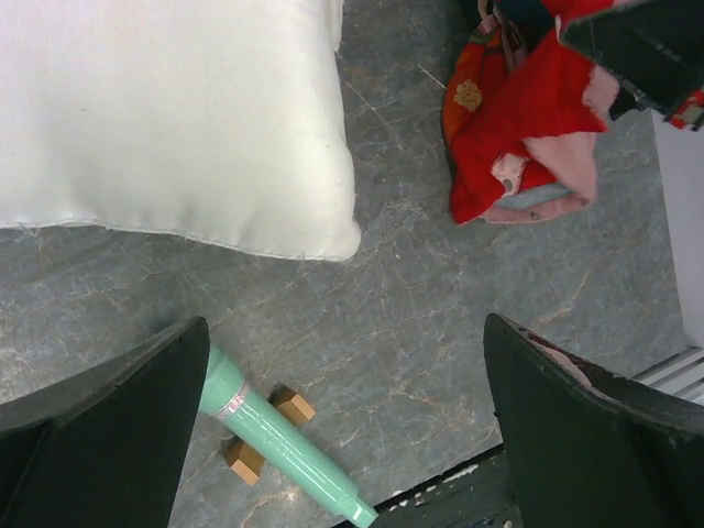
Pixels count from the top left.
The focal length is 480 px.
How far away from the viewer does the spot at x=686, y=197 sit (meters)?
About 0.680 m
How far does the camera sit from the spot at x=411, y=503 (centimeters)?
About 46.2 cm
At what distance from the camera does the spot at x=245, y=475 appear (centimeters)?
About 36.7 cm
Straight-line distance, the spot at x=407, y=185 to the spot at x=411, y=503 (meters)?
About 0.312 m
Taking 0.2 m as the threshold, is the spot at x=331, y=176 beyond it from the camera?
Yes
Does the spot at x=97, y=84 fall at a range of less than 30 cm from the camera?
Yes
